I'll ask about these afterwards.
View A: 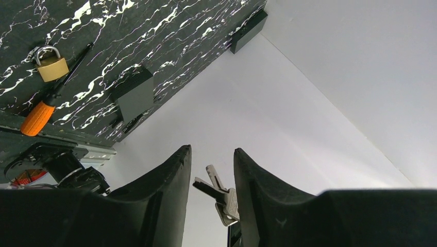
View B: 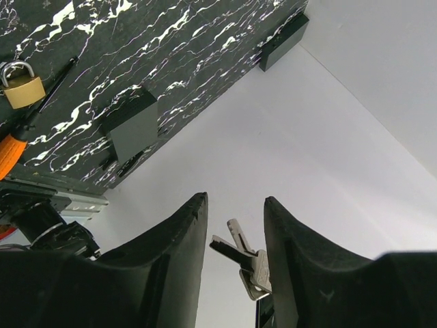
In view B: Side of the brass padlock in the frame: left.
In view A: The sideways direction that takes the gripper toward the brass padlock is left.
